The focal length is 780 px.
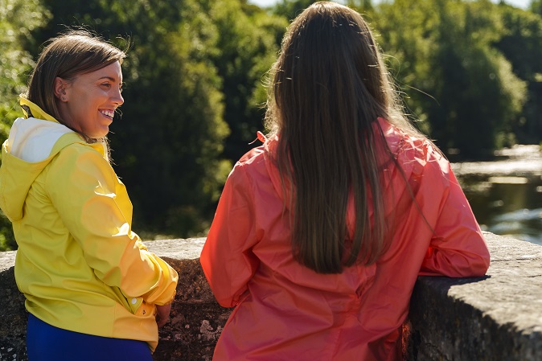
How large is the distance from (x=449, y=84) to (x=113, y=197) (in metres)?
47.3

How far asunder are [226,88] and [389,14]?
44.6ft

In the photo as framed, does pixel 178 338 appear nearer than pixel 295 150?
No

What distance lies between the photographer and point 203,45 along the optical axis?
98.6 feet

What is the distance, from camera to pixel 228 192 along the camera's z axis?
194 cm

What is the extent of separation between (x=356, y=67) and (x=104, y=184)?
27.7 inches

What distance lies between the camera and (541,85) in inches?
2290

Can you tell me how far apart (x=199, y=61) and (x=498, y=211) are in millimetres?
12737

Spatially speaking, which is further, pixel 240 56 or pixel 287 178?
pixel 240 56

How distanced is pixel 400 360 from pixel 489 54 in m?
49.0

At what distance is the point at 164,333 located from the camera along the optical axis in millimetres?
2581

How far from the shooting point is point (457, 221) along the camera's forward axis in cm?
196

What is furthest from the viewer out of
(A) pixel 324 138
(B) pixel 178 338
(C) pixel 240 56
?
(C) pixel 240 56

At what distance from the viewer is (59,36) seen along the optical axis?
231 centimetres

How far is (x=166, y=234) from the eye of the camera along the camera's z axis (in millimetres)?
24338

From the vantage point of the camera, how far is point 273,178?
6.28 ft

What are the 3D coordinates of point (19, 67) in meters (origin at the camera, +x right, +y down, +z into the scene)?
(-4.42, -1.98, 13.41)

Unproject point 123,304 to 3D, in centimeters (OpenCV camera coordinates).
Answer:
(-39, 33, 204)

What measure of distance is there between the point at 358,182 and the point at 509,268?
0.59 meters

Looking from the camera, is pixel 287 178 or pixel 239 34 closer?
pixel 287 178

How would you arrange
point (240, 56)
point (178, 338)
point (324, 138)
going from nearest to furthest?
point (324, 138) < point (178, 338) < point (240, 56)

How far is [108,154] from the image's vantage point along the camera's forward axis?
2188mm

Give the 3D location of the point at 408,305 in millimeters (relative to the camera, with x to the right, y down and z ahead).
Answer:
(349, 318, 2009)
